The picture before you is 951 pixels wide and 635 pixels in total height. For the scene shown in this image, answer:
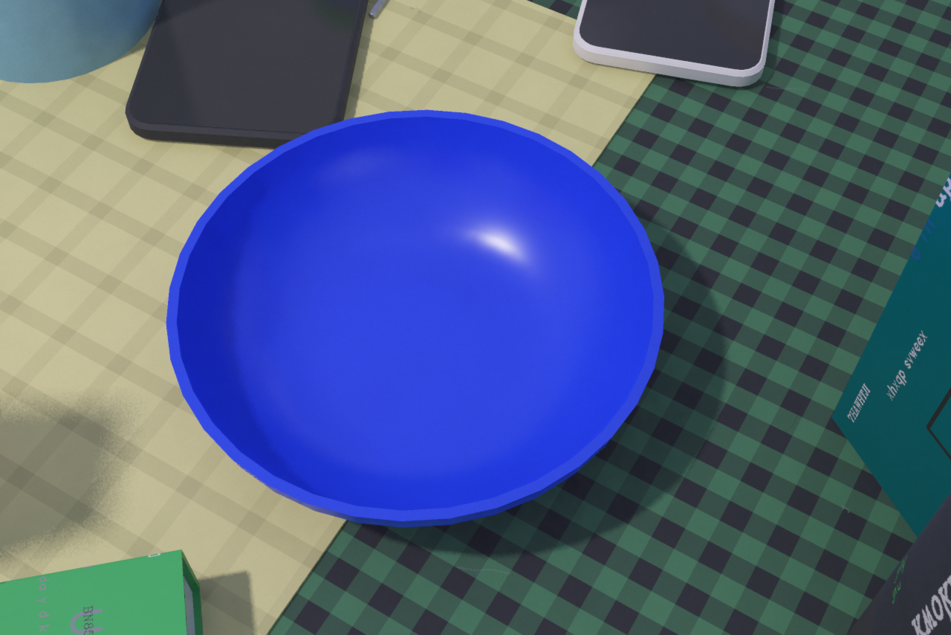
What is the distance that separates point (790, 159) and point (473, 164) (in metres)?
0.12

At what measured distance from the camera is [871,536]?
1.156 ft

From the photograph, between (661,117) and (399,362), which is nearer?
(399,362)

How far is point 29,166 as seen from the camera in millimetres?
430

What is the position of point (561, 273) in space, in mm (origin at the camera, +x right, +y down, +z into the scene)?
(27, -14, 389)

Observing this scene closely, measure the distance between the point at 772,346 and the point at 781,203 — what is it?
0.195 ft

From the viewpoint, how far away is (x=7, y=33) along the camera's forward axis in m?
0.43

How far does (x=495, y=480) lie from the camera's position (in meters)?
0.35

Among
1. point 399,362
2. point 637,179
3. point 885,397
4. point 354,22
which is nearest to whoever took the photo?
point 885,397

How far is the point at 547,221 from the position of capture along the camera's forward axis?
39.3 cm

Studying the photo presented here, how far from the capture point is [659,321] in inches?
13.66

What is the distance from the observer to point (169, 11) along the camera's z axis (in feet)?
1.51

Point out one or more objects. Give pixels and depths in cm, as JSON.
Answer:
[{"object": "bowl", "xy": [415, 317], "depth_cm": 38.9}]

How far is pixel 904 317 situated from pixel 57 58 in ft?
1.01

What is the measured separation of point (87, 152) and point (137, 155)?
0.02m

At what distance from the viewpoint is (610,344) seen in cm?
36.8

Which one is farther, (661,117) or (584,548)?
(661,117)

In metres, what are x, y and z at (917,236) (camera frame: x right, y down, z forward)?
(0.150, -0.028, 0.413)
